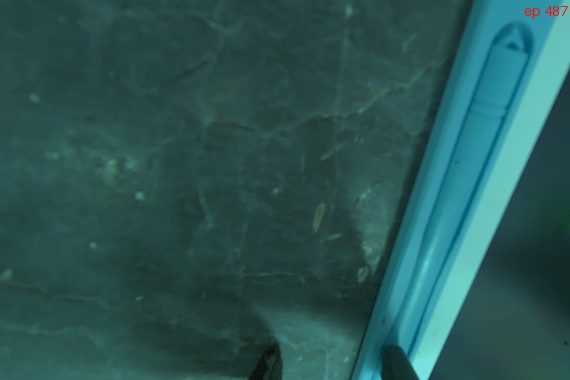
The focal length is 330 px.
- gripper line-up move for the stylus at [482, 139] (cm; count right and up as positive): [+3.5, +6.2]
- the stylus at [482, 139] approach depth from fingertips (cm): 0.9
